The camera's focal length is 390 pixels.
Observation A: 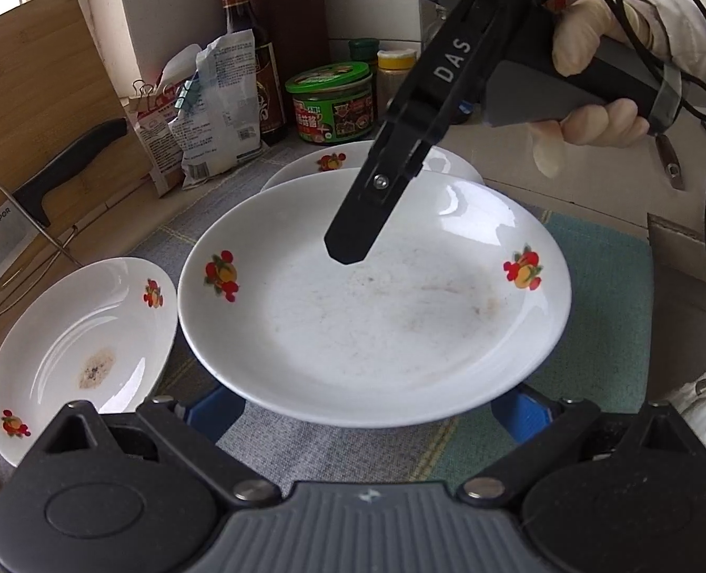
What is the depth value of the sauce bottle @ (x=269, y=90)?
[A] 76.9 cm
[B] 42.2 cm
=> B
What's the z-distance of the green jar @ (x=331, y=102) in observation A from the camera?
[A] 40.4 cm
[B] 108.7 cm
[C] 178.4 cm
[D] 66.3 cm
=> A
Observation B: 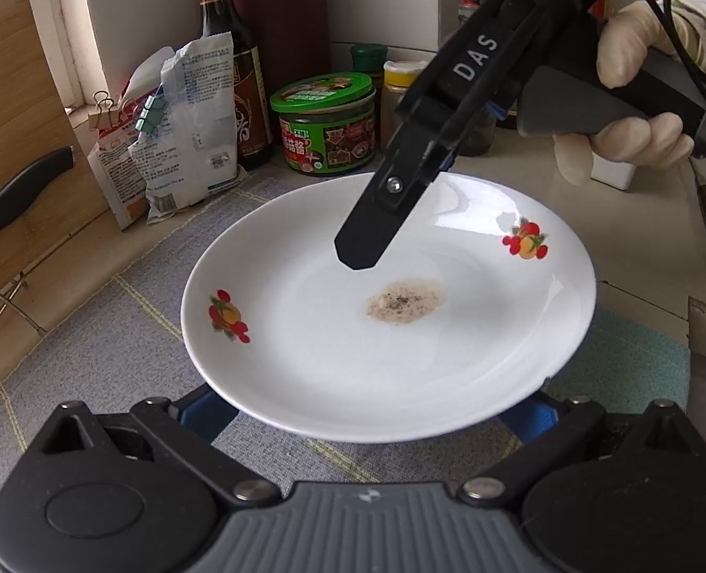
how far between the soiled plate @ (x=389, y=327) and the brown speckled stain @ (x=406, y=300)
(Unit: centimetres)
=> 1.8 cm
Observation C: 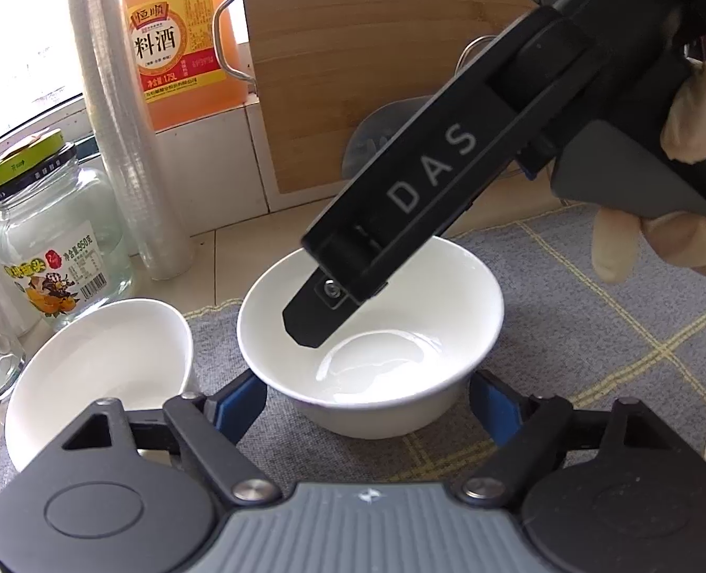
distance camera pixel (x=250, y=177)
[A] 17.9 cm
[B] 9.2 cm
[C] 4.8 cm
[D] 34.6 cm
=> D
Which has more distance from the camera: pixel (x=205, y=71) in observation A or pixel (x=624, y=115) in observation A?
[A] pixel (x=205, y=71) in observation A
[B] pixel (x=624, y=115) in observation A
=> A
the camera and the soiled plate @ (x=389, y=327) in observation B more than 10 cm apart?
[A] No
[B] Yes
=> B
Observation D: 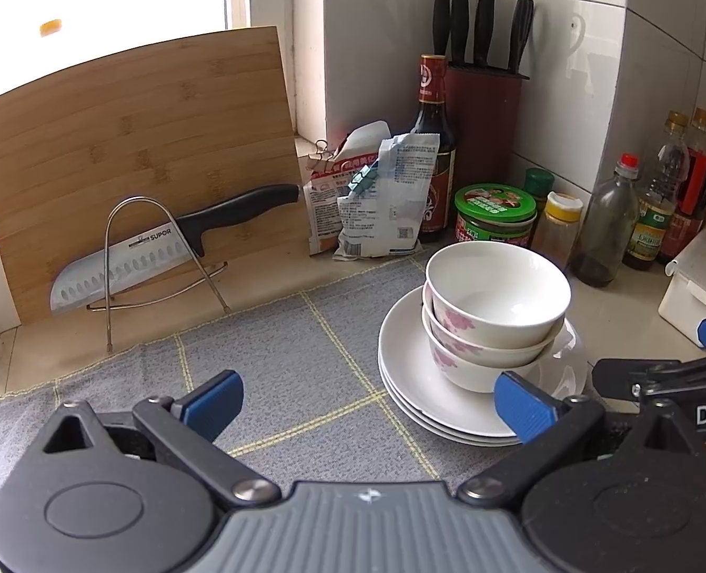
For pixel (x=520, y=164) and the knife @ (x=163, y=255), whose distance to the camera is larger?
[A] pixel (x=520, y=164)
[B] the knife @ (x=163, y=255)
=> A
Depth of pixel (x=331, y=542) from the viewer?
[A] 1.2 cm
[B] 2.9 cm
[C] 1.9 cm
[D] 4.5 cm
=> D
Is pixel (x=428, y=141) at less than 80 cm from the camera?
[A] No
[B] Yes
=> B
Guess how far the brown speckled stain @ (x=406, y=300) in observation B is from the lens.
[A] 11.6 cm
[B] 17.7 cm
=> B
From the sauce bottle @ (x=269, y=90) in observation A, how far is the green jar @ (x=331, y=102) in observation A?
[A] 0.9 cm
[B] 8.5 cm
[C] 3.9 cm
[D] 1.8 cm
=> B
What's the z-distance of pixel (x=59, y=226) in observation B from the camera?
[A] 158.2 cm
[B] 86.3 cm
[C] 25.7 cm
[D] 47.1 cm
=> C
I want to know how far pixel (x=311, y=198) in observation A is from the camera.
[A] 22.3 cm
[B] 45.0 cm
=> A
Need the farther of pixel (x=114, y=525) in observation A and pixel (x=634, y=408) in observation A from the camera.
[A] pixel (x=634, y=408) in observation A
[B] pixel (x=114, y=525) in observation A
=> A
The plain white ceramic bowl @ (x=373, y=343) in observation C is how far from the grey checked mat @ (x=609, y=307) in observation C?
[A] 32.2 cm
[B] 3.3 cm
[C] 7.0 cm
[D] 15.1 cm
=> D
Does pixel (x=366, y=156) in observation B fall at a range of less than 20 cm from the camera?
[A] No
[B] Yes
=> A
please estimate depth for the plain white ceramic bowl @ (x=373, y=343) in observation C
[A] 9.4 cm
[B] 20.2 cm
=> B
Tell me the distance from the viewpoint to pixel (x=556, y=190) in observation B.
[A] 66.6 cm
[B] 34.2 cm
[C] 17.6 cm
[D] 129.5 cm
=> B
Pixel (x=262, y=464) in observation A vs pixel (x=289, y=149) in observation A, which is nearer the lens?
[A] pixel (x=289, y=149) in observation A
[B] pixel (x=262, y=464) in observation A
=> B
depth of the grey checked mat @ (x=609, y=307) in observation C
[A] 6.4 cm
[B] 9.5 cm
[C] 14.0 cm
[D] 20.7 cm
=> D
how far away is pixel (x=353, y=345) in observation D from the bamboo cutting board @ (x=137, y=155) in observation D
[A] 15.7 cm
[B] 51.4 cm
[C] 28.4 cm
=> C
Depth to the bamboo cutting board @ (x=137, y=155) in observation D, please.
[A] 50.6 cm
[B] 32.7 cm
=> B
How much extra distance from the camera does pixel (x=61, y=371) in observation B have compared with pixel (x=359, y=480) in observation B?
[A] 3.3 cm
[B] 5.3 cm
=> B
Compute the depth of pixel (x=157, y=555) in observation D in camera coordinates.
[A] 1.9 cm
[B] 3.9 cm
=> B
